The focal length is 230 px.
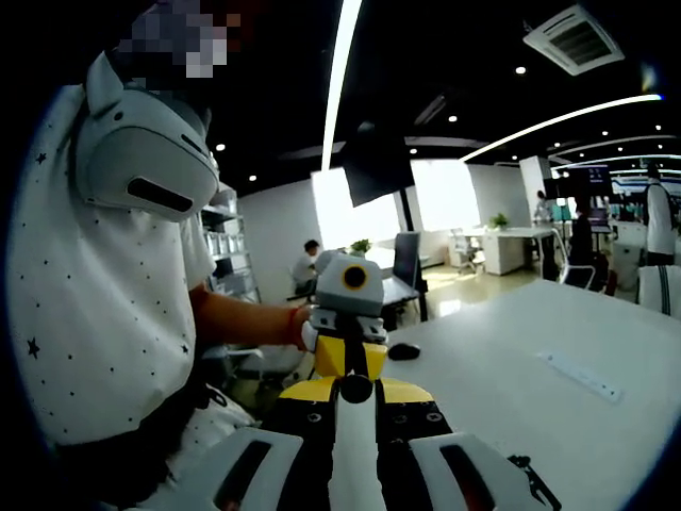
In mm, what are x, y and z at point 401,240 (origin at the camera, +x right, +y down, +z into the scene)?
(243, -162, 1078)

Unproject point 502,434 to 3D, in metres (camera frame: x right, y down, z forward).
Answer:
(0.281, 0.301, 0.269)

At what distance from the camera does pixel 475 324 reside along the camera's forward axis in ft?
2.380

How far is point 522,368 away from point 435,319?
1.462 feet

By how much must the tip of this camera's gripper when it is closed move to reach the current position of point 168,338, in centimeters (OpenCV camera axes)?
(-18.7, 0.3, 3.9)

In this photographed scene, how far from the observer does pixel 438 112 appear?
2.948 metres

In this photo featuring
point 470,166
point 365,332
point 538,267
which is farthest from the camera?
point 470,166

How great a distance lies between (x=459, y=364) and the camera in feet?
1.765

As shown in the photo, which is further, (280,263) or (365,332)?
(280,263)

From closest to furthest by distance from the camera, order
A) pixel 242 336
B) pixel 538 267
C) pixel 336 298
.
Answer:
1. pixel 336 298
2. pixel 242 336
3. pixel 538 267

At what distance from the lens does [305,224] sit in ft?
14.079

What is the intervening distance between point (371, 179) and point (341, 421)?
93.6 centimetres

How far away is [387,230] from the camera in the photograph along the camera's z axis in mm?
4449

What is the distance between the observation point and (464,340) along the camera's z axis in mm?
649

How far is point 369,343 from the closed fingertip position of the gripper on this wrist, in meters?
0.094

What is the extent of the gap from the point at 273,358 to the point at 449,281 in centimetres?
338.7

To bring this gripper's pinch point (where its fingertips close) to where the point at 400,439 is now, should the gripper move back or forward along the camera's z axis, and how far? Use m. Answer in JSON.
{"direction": "back", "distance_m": 0.066}

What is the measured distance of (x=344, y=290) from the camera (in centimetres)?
25.7

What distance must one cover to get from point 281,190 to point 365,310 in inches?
177.56

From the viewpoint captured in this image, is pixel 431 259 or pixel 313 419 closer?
pixel 313 419

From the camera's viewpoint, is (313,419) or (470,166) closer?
(313,419)

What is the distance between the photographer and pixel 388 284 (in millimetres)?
1092

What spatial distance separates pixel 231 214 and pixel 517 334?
3.123 metres

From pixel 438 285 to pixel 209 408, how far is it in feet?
13.085

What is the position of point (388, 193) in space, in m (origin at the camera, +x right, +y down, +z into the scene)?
(0.149, -0.322, 0.862)

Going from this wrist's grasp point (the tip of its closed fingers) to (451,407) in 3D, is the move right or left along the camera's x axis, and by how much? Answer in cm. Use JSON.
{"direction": "right", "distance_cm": 21.3}

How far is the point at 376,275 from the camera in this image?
262mm
